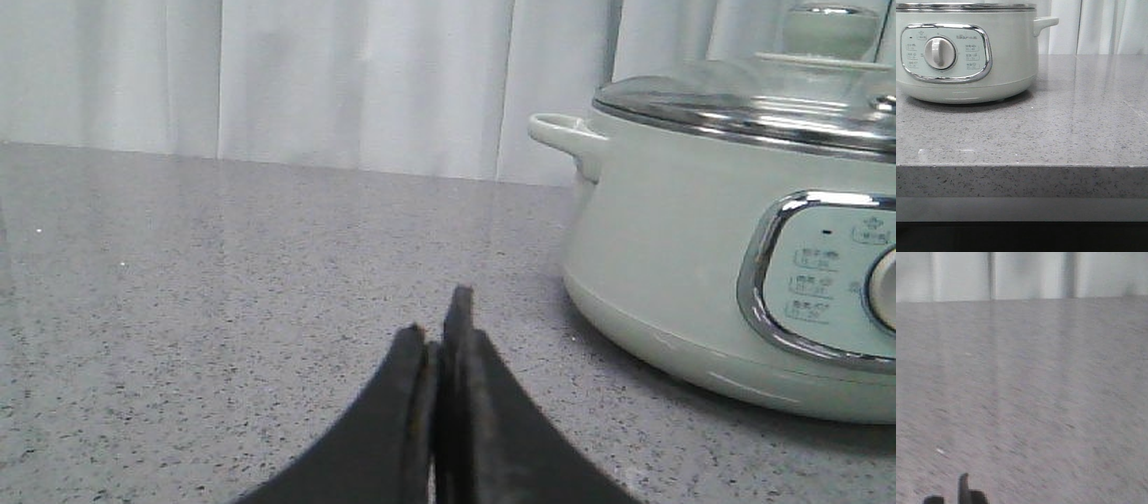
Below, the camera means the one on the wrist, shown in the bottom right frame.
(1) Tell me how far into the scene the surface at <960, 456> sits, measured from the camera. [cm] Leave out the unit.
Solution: 41.3
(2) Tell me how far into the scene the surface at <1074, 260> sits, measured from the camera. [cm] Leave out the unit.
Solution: 75.7
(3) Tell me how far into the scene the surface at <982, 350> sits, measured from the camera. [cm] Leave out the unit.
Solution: 60.9
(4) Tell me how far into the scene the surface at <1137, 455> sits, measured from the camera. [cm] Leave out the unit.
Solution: 41.5
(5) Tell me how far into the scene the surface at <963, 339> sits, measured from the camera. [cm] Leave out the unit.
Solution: 63.9
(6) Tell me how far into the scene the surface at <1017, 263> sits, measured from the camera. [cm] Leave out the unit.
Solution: 75.2
